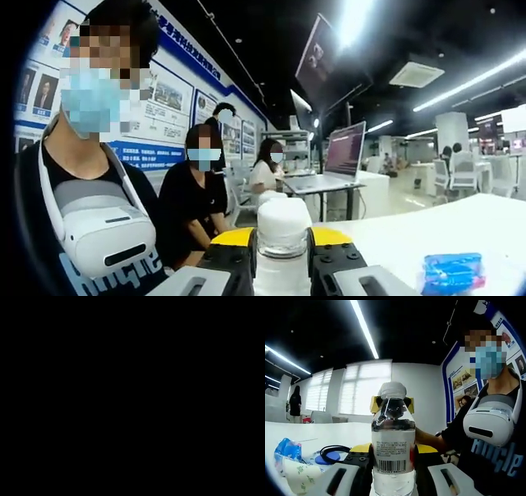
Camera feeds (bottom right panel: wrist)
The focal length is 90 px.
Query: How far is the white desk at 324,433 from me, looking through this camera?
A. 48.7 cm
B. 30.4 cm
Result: A
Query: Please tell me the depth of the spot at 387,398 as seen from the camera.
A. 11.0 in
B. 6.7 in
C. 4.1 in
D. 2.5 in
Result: C
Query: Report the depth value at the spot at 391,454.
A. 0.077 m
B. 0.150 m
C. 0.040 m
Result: A
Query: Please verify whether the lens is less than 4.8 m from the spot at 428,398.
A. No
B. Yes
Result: B
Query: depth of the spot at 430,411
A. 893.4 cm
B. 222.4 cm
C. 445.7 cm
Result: B
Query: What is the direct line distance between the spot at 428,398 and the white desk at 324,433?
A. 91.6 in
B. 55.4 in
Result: A
